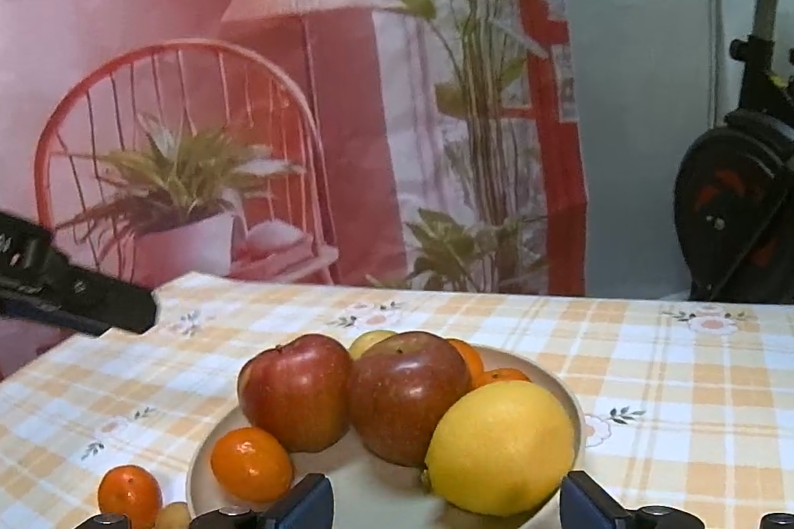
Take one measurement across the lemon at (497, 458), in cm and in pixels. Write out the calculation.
Actual span ≈ 6.0 cm
Edges: (468, 512), (538, 385)
Apparent span = √((538 - 468)² + (512 - 385)²) = 145 px
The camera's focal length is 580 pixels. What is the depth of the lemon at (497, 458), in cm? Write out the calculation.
Distance = focal length × actual span / apparent span = 580 × 6.0 / 145 = 24.0 cm
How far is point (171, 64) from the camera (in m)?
0.620
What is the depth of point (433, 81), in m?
0.832
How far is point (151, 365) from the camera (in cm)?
45.2
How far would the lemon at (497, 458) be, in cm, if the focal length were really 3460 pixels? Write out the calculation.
Distance = focal length × actual span / apparent span = 3460 × 6.0 / 145 = 143.2 cm
